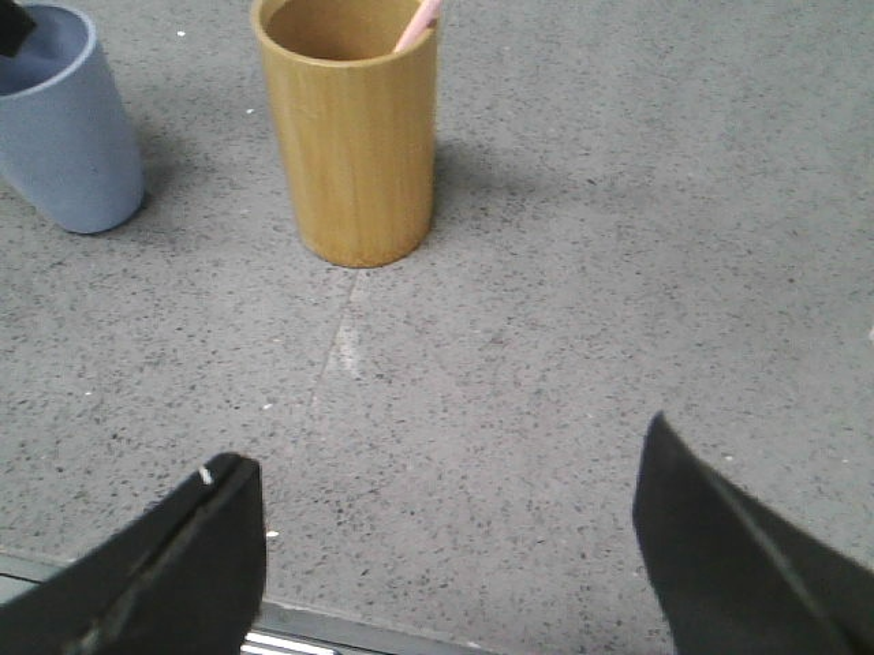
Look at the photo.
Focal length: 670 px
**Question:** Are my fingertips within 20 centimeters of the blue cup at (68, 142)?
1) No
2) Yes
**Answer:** 1

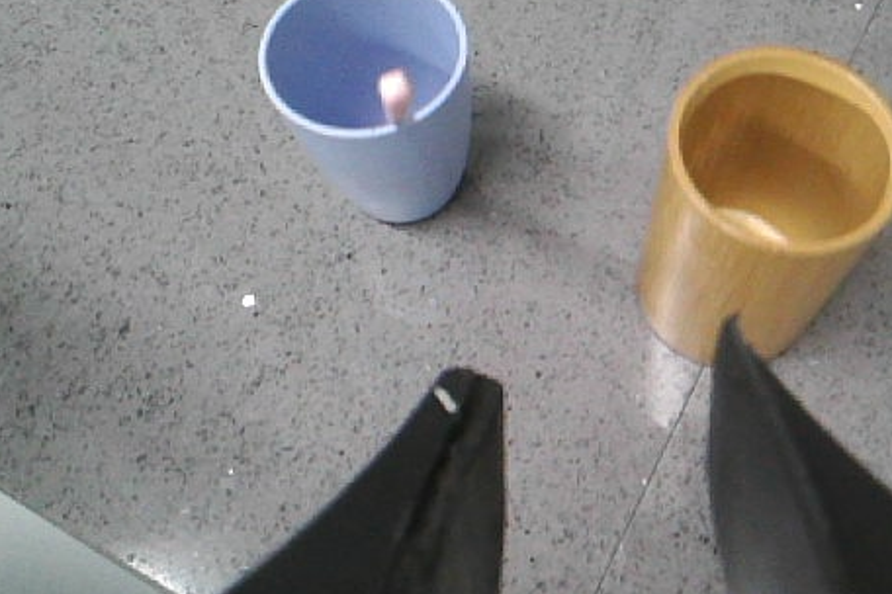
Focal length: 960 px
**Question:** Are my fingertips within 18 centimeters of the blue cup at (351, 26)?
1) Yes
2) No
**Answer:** 2

